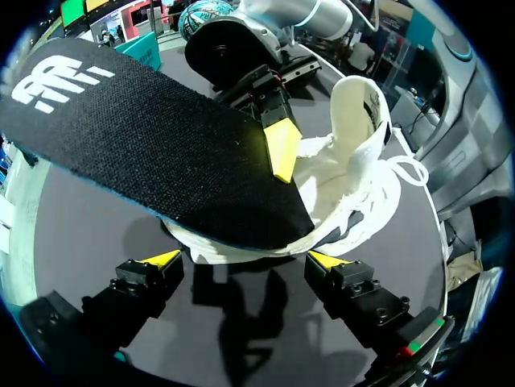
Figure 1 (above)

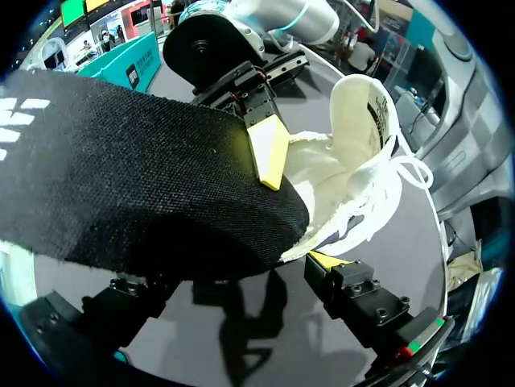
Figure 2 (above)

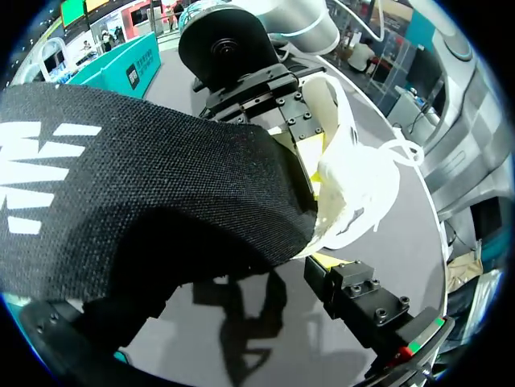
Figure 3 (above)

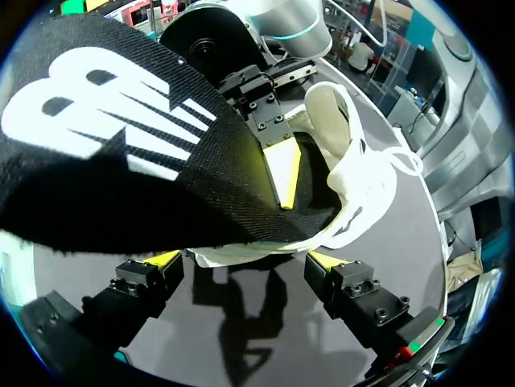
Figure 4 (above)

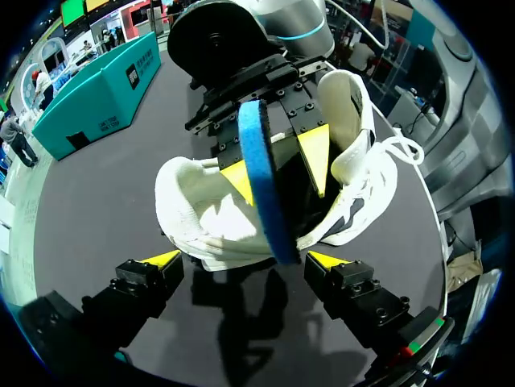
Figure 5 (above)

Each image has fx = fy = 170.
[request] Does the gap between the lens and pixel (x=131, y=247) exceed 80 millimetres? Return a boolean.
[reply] True
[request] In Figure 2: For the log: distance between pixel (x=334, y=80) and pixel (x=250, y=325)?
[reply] Roughly 609 millimetres in a straight line.
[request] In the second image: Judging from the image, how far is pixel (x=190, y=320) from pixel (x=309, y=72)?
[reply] It's about 612 millimetres.
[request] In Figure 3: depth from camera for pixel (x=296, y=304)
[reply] Depth: 156 millimetres.
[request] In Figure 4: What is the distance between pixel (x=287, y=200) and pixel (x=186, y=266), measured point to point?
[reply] My estimate is 140 millimetres.
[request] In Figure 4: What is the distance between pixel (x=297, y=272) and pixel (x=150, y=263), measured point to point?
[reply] 154 millimetres or so.
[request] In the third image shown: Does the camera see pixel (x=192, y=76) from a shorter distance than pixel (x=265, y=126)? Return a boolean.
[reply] False
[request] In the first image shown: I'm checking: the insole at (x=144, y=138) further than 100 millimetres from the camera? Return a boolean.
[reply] False
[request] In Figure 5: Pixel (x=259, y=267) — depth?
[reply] 173 millimetres, roughly.
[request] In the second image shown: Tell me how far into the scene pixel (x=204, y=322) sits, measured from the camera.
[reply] Depth: 141 millimetres.
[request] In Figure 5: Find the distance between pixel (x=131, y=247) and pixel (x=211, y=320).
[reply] Around 132 millimetres.
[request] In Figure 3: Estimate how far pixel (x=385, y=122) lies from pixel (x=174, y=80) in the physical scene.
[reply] That's roughly 570 millimetres.
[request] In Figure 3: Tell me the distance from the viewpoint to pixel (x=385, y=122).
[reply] 324 millimetres from the camera.
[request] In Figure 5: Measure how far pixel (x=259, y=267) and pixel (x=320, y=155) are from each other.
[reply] Approximately 133 millimetres.
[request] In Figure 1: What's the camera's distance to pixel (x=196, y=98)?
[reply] About 72 millimetres from the camera.
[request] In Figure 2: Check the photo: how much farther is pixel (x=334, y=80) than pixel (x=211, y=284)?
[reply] Around 234 millimetres deeper.
